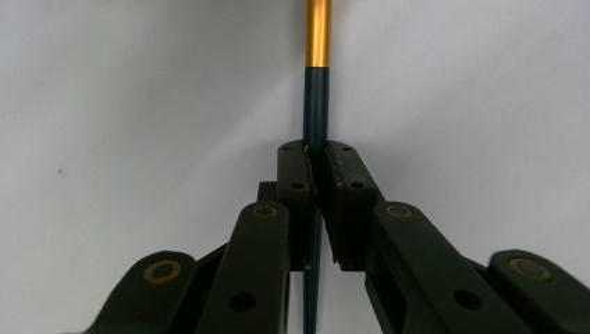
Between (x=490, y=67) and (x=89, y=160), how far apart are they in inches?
5.52

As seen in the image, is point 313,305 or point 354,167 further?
point 313,305

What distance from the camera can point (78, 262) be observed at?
0.392ft

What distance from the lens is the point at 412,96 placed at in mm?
99

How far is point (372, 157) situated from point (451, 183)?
0.030 metres

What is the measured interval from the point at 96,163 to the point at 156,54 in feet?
0.148

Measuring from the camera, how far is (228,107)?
0.102 m

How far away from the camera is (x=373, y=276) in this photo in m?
0.075

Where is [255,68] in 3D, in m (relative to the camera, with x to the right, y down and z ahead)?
(-0.013, -0.032, 0.098)

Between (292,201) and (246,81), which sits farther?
(246,81)

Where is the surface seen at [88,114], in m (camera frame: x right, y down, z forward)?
(-0.071, -0.018, 0.103)

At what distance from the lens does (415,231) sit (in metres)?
0.064

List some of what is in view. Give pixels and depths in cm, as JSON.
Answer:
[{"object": "brush handle", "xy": [316, 105], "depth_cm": 9.3}]

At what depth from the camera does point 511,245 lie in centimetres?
11.3

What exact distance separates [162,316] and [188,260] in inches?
0.54

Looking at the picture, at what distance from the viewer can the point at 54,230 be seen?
11.6 centimetres

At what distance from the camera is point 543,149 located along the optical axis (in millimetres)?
103
